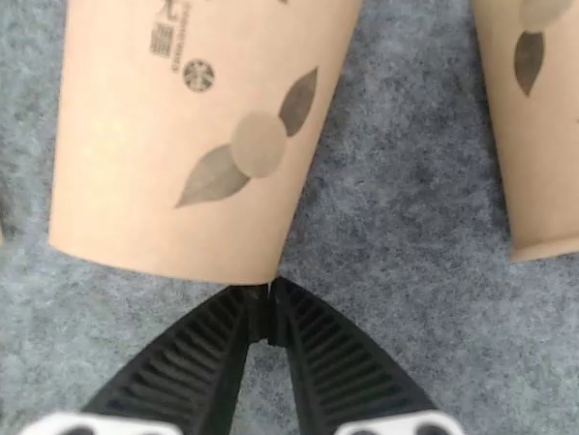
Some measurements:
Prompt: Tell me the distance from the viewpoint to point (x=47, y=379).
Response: 132 millimetres

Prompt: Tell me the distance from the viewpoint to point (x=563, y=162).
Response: 99 millimetres

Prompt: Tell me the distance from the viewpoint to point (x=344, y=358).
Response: 92 millimetres

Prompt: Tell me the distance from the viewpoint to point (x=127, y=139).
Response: 87 millimetres

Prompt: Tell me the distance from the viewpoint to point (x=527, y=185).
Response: 111 millimetres

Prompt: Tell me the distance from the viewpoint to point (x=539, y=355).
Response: 141 millimetres

